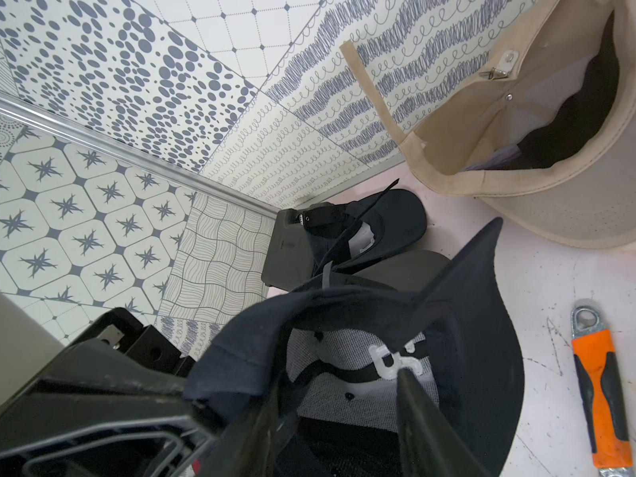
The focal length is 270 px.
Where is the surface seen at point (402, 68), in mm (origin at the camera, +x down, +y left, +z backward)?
(-226, -121, -368)

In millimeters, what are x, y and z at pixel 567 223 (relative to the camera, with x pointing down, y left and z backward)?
(-14, -252, -254)

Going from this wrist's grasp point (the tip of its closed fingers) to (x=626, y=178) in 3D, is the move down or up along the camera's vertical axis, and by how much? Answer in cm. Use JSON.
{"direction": "up", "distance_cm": 9.9}

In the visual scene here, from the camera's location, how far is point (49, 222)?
585 millimetres

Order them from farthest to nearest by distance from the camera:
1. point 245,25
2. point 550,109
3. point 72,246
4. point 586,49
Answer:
1. point 72,246
2. point 245,25
3. point 550,109
4. point 586,49

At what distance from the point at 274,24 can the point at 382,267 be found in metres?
0.33

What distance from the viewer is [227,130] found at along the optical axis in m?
0.56

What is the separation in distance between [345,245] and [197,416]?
409 millimetres

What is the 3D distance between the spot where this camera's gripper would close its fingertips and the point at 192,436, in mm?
52

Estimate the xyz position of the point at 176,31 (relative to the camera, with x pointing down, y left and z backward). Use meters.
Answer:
(-0.271, 0.197, -0.382)

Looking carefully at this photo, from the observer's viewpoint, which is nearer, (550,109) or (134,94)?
(550,109)

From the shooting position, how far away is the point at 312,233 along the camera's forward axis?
0.51 meters

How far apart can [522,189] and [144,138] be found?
732 millimetres

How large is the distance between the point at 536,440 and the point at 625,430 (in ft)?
0.23

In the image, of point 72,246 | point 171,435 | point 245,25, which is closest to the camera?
point 171,435

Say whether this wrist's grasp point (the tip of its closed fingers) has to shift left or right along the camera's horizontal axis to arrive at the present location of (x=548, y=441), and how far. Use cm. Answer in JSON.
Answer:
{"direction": "right", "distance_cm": 21.2}

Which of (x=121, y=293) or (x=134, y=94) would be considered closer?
(x=134, y=94)

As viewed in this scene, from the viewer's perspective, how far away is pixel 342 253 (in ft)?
1.57

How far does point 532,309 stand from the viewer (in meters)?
0.28

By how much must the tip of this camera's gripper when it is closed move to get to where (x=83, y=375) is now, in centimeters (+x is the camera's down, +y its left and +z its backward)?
(0.2, 10.0, -1.7)

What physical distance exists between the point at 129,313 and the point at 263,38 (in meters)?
0.36

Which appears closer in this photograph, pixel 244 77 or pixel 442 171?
pixel 442 171

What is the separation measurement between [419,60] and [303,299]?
39.1 cm

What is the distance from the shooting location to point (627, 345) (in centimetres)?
21.7

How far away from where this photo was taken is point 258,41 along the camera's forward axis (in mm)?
372

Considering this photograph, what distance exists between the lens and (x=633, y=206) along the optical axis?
22.3 cm

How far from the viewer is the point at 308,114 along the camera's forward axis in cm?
47.9
